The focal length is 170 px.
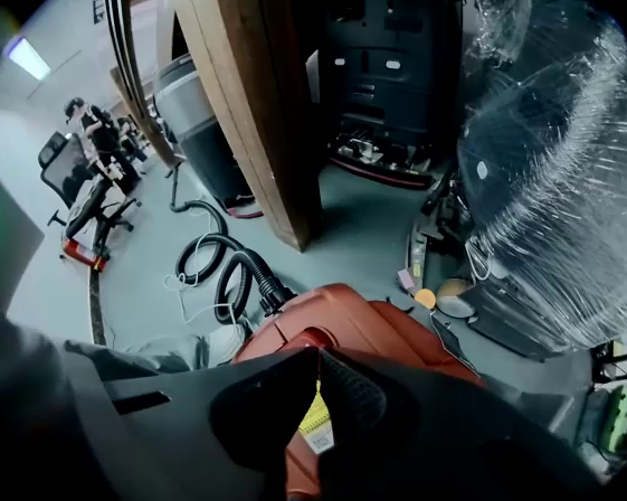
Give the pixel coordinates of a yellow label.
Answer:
(313, 423)

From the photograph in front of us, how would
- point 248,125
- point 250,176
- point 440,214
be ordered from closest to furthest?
1. point 248,125
2. point 250,176
3. point 440,214

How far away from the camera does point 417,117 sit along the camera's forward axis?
0.542 meters

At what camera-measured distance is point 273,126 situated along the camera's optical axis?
310 mm

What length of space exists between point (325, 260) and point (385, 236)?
0.274 metres

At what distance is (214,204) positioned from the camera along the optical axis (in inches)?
37.60

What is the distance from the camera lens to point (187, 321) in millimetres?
604

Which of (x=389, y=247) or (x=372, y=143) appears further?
(x=372, y=143)

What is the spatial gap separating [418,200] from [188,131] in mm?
1026

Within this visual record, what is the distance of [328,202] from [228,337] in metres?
0.713

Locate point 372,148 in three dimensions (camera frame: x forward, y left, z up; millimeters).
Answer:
(784, -304, 537)

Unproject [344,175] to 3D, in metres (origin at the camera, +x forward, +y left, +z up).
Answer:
(0.916, -0.176, 0.433)

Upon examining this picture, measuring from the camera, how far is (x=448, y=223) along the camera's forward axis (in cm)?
49.6

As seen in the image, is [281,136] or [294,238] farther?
[294,238]

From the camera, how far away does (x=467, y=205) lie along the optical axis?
343 millimetres

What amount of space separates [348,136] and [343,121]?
0.287ft

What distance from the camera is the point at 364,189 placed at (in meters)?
0.840

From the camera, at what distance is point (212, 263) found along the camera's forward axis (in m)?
0.711
